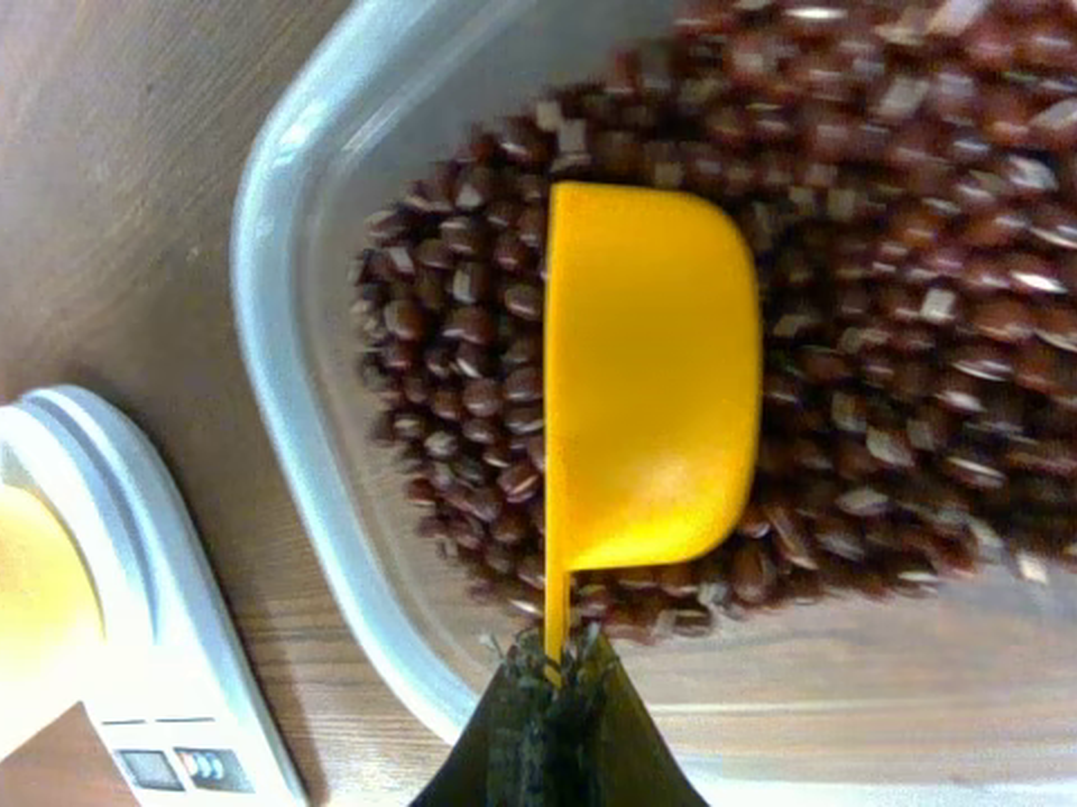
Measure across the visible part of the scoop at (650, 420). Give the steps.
Physical size ≈ 2.9 cm
Endpoints: (546, 420), (757, 420)
Size in pixels = 757 - 546 = 211 px
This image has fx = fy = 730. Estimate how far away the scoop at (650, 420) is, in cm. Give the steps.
Depth = focal length · physical size / size in pixels = 730 · 2.9 / 211 = 10.0 cm
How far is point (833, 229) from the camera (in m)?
0.104
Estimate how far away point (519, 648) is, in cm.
8.6
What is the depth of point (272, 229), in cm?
12.2
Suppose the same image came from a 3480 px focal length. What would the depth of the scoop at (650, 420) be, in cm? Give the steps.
Depth = focal length · physical size / size in pixels = 3480 · 2.9 / 211 = 47.8 cm
